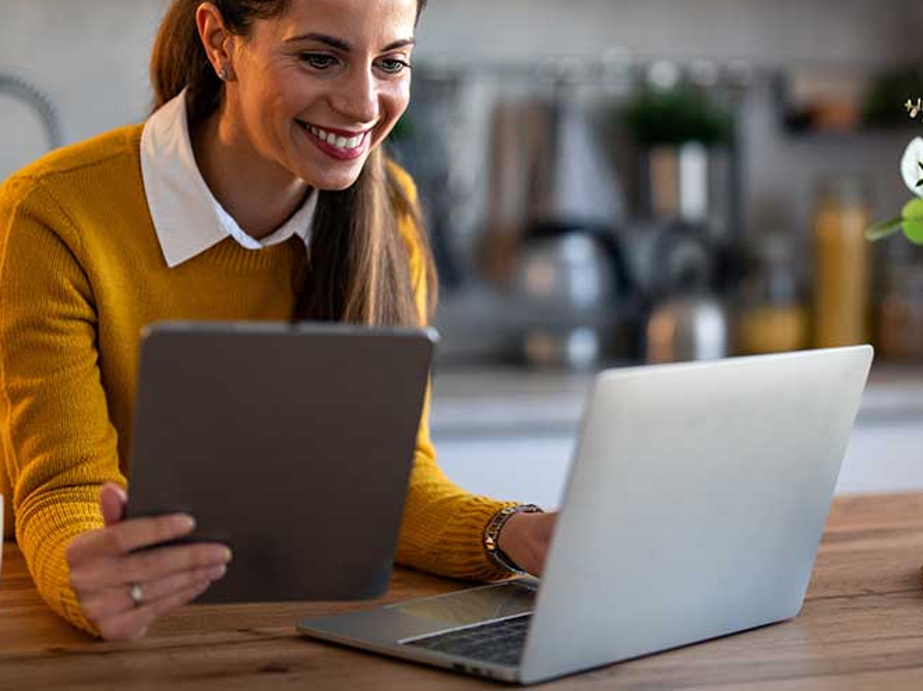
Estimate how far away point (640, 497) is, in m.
1.180
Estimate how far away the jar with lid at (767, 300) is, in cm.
316.4
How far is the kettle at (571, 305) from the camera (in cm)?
310.5
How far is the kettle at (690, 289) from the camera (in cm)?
305.9
